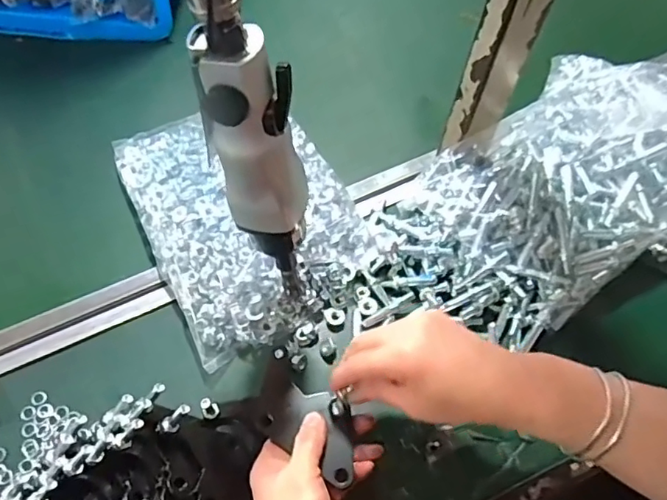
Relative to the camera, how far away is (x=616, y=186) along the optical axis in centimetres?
50.0

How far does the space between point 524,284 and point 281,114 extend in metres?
0.288

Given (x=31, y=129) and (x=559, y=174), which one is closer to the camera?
(x=559, y=174)

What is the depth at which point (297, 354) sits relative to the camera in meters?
0.466

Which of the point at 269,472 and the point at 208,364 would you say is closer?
the point at 269,472

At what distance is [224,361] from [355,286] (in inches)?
5.44

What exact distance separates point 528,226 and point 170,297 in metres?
0.323

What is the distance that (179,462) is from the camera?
391mm

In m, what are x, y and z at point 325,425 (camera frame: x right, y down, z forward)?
(-0.007, 0.130, 0.393)

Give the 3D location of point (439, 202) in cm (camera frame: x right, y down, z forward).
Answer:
(9.2, -4.1, 50.4)

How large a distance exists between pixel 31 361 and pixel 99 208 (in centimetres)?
20.7

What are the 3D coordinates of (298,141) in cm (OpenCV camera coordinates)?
(-3.7, -10.9, 56.2)

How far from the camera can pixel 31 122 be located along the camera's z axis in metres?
0.591

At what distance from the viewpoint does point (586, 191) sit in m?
0.494

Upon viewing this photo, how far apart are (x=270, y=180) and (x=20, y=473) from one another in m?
0.316

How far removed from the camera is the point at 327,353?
468mm

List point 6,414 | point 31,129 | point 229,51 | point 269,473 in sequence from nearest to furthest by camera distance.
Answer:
point 229,51
point 269,473
point 6,414
point 31,129

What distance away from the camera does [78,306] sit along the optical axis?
0.465m

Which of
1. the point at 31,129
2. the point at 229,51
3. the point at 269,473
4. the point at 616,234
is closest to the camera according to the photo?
the point at 229,51

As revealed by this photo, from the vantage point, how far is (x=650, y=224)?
49.4 centimetres

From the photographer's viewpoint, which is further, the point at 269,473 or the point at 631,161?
the point at 631,161

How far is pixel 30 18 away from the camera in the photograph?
663 millimetres

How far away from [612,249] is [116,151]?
480mm
